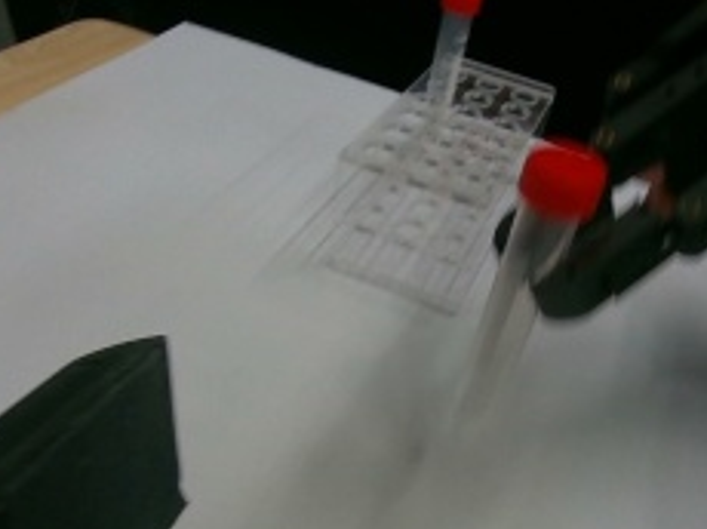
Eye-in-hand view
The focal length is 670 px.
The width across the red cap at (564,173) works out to 2.1 centimetres.
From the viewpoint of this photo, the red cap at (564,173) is 17.1 centimetres away.
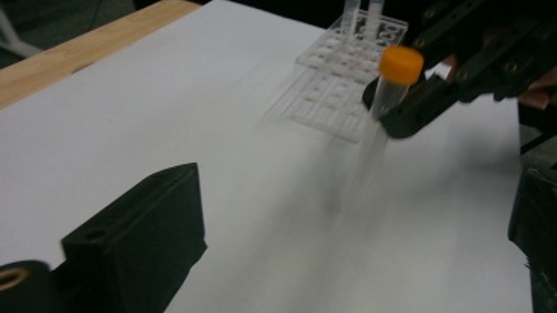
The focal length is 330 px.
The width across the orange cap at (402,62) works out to 2.1 centimetres.
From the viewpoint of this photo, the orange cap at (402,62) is 16.1 centimetres away.
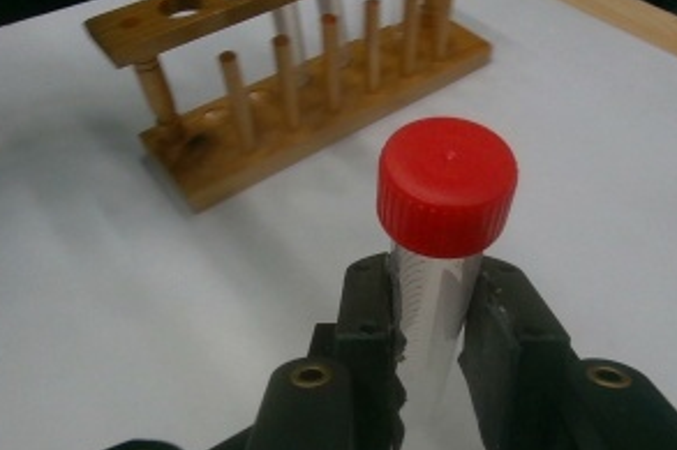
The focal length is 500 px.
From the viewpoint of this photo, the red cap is 7.4 centimetres away.
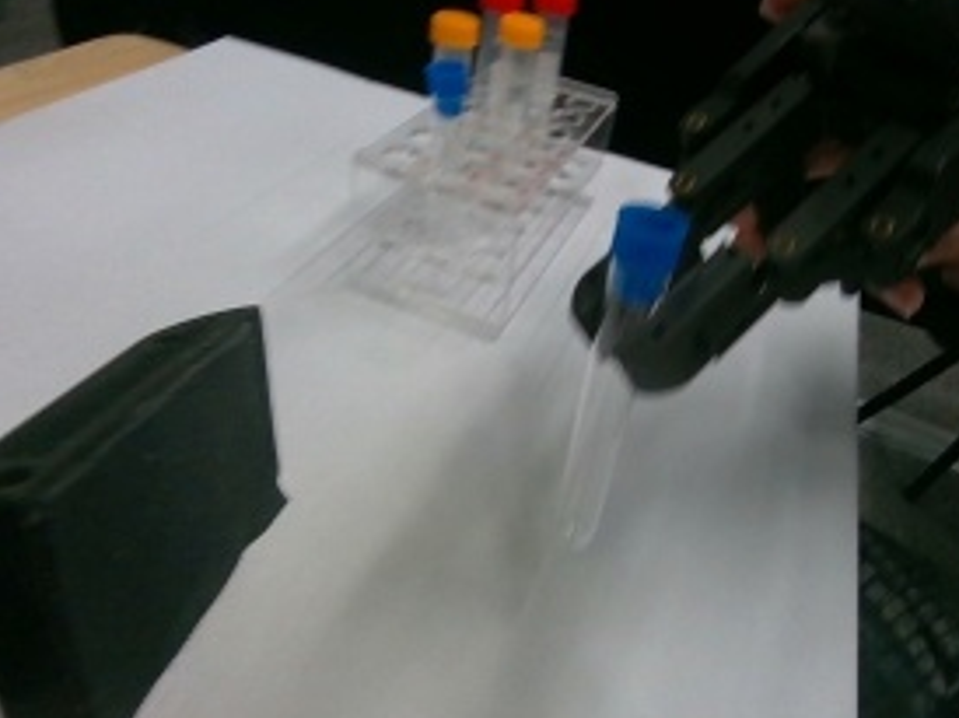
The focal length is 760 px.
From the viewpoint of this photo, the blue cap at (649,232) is 17.9 centimetres away.
